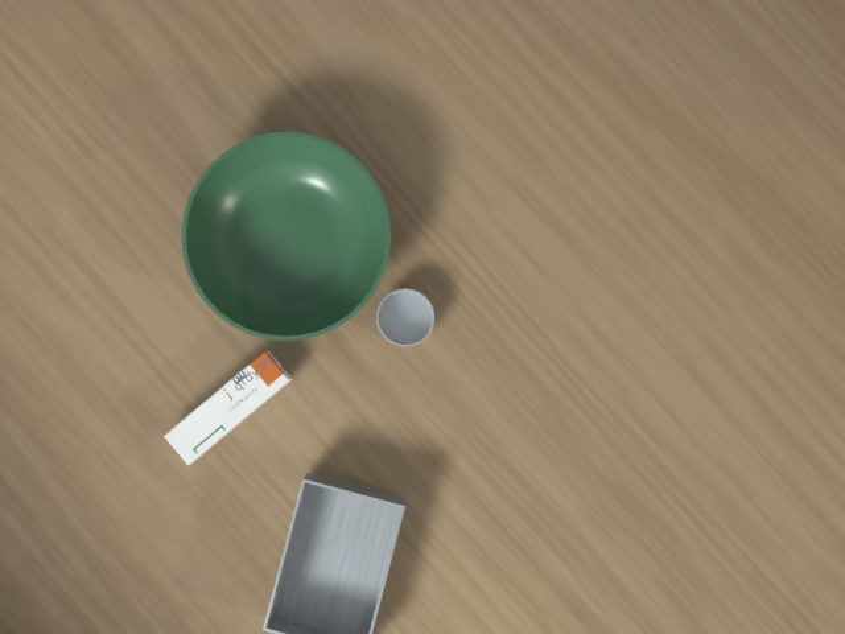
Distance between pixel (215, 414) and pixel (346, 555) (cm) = 12.9 cm
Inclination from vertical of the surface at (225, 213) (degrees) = 50 degrees
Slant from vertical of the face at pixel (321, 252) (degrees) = 90 degrees
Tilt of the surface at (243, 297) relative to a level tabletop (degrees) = 43 degrees
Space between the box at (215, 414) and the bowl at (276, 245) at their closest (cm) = 1.6 cm
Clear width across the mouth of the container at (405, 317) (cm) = 3.6 cm
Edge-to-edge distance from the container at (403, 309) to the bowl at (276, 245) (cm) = 1.5 cm
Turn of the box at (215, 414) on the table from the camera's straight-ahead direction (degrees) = 50 degrees
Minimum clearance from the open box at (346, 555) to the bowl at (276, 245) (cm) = 9.0 cm
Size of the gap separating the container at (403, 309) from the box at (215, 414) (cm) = 6.8 cm
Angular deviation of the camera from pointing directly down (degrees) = 1 degree
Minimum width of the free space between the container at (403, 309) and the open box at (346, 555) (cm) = 9.9 cm
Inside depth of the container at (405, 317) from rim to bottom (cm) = 1.3 cm
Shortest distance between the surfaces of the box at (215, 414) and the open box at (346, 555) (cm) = 5.5 cm
